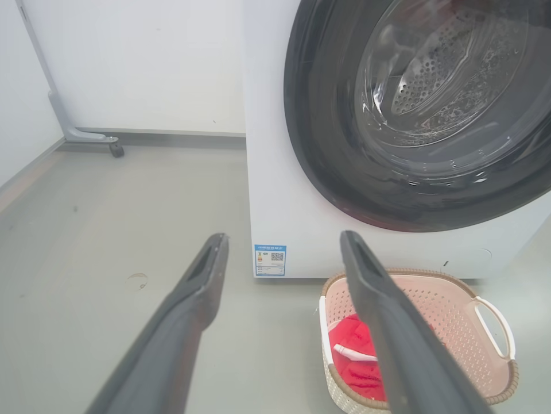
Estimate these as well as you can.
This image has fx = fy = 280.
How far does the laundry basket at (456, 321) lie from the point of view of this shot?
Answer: 52.3 cm
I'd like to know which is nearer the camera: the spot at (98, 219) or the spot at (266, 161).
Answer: The spot at (266, 161)
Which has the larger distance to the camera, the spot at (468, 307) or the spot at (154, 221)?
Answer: The spot at (154, 221)
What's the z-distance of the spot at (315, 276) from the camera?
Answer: 66.7 cm
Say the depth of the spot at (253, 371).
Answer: 53.0 cm
